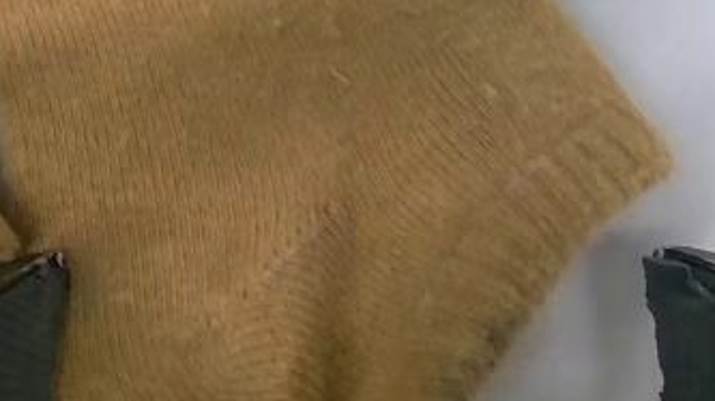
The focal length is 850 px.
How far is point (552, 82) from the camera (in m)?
0.104
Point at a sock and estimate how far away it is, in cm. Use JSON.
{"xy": [318, 138], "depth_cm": 10.3}
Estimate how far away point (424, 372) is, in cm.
9.6
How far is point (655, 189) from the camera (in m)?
0.115
